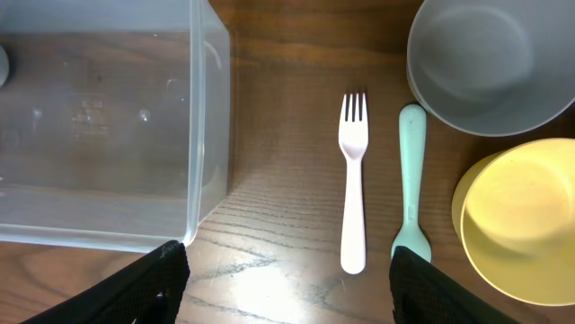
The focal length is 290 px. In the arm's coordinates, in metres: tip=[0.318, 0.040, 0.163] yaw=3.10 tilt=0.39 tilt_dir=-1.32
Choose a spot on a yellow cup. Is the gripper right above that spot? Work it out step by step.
Yellow cup: at (514, 196)
Where the gripper would land: (308, 188)
Gap right in the image ≈ 0.175 m
Gap up in the image ≈ -0.003 m
Image right, in the arm's axes = (cos(yaw), sin(yaw)) = (cos(3.10), sin(3.10)) = (-0.999, 0.042)
Image up, in the arm's axes = (-sin(yaw), cos(yaw)) = (-0.042, -0.999)
Move = gap right × image right + gap up × image up = 0.175 × (-0.999, 0.042) + (-0.003) × (-0.042, -0.999) = (-0.175, 0.010) m
Goal = tip + move = (0.318, 0.040) + (-0.175, 0.010) = (0.143, 0.050) m
Distance to move = √((-0.175)² + 0.010²) = 0.175 m
Lined up (within 0.02 m)? 0.175 ≥ 0.02, so no
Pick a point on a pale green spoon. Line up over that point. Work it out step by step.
Pale green spoon: at (410, 238)
Where the gripper would land: (308, 188)
Gap right in the image ≈ 0.091 m
Gap up in the image ≈ -0.042 m
Image right, in the arm's axes = (cos(yaw), sin(yaw)) = (cos(3.10), sin(3.10)) = (-0.999, 0.042)
Image up, in the arm's axes = (-sin(yaw), cos(yaw)) = (-0.042, -0.999)
Move = gap right × image right + gap up × image up = 0.091 × (-0.999, 0.042) + (-0.042) × (-0.042, -0.999) = (-0.089, 0.046) m
Goal = tip + move = (0.318, 0.040) + (-0.089, 0.046) = (0.229, 0.086) m
Distance to move = √((-0.089)² + 0.046²) = 0.100 m
Lined up before the move (within 0.02 m)? 0.100 ≥ 0.02, so no
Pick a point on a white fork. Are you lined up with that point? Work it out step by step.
White fork: at (354, 130)
Where the gripper would land: (308, 188)
Gap right in the image ≈ 0.040 m
Gap up in the image ≈ 0.053 m
Image right, in the arm's axes = (cos(yaw), sin(yaw)) = (cos(3.10), sin(3.10)) = (-0.999, 0.042)
Image up, in the arm's axes = (-sin(yaw), cos(yaw)) = (-0.042, -0.999)
Move = gap right × image right + gap up × image up = 0.040 × (-0.999, 0.042) + 0.053 × (-0.042, -0.999) = (-0.042, -0.051) m
Goal = tip + move = (0.318, 0.040) + (-0.042, -0.051) = (0.276, -0.011) m
Distance to move = √((-0.042)² + (-0.051)²) = 0.066 m
Lined up (within 0.02 m)? 0.066 ≥ 0.02, so no
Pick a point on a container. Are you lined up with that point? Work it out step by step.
Container: at (114, 90)
Where the gripper would land: (308, 188)
Gap right in the image ≈ -0.192 m
Gap up in the image ≈ 0.093 m
Image right, in the arm's axes = (cos(yaw), sin(yaw)) = (cos(3.10), sin(3.10)) = (-0.999, 0.042)
Image up, in the arm's axes = (-sin(yaw), cos(yaw)) = (-0.042, -0.999)
Move = gap right × image right + gap up × image up = -0.192 × (-0.999, 0.042) + 0.093 × (-0.042, -0.999) = (0.188, -0.101) m
Goal = tip + move = (0.318, 0.040) + (0.188, -0.101) = (0.506, -0.061) m
Distance to move = √(0.188² + (-0.101)²) = 0.213 m
Lined up (within 0.02 m)? 0.213 ≥ 0.02, so no
